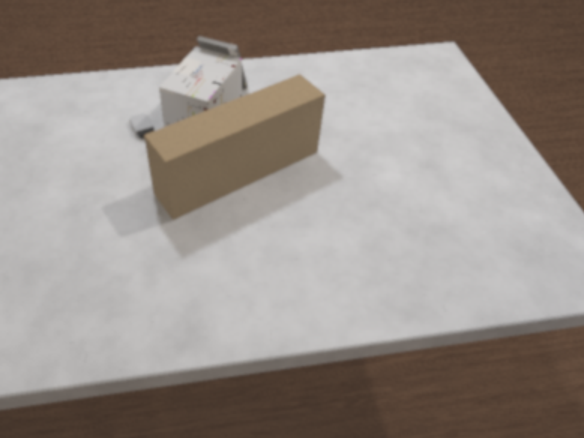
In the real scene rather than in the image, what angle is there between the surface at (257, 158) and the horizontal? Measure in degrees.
90
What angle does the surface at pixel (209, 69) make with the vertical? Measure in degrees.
90
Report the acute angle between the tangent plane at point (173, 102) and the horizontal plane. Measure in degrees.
90
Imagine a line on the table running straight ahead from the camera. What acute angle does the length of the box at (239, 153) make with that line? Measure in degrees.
49
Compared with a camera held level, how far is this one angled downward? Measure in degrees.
50
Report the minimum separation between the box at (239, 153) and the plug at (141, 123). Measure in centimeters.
9.8
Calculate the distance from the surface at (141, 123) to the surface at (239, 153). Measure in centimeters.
18.8
